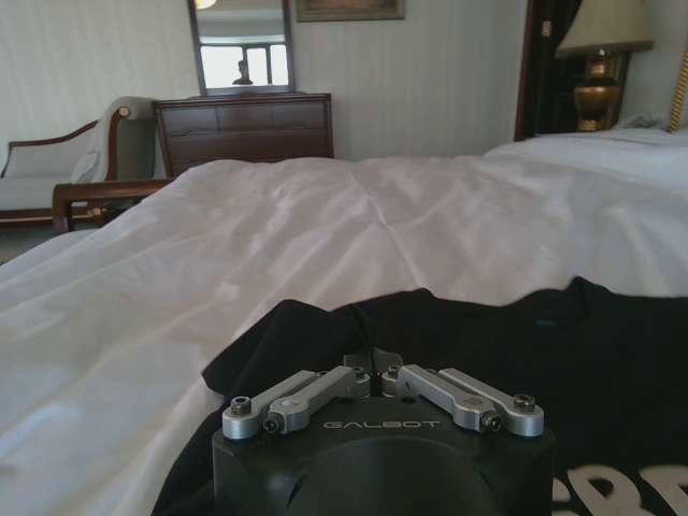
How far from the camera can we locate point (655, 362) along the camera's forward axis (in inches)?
12.51

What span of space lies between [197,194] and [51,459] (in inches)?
32.59

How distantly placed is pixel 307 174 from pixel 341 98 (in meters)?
2.45

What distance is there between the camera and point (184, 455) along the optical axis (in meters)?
0.23

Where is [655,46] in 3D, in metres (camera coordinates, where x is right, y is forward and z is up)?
(1.544, 2.105, 1.085)

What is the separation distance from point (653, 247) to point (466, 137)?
10.525 feet

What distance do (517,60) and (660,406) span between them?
372.7 centimetres

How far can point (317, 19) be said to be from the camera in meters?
3.09

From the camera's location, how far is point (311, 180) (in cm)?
104.3

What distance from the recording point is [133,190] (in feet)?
4.76

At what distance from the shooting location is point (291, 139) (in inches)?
113.93

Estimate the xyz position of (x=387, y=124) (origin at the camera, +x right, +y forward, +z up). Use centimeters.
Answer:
(33.5, 342.0, 112.7)

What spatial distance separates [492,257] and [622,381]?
0.25 m

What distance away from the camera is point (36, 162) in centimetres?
306.1

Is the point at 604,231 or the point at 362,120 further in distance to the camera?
the point at 362,120

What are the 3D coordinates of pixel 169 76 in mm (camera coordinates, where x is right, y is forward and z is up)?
(-1304, 3107, 1379)

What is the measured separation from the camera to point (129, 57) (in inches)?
119.43

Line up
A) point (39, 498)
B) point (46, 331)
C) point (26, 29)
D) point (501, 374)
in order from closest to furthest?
point (39, 498) < point (501, 374) < point (46, 331) < point (26, 29)

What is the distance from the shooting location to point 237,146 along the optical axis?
2.87m

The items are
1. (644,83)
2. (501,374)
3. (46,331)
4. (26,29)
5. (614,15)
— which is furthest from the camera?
(26,29)

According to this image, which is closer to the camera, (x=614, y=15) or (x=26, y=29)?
(x=614, y=15)

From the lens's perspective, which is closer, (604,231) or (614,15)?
(604,231)

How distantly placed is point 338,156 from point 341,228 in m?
2.93
